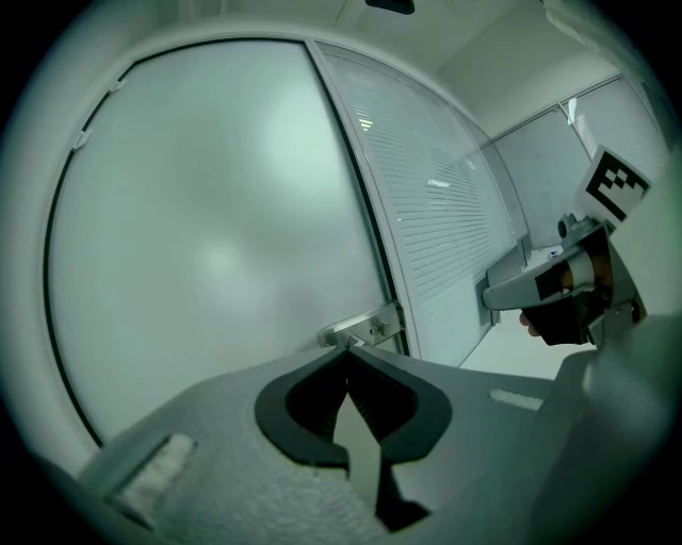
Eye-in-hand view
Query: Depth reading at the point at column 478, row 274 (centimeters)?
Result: approx. 53.4 centimetres
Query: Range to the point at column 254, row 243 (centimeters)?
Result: approx. 25.3 centimetres
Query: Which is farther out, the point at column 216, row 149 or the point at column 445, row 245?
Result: the point at column 445, row 245
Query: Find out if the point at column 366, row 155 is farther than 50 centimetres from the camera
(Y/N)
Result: N
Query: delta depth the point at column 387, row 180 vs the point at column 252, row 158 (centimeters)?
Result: approx. 12.4 centimetres
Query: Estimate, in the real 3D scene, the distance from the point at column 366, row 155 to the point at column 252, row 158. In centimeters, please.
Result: approx. 26.1 centimetres
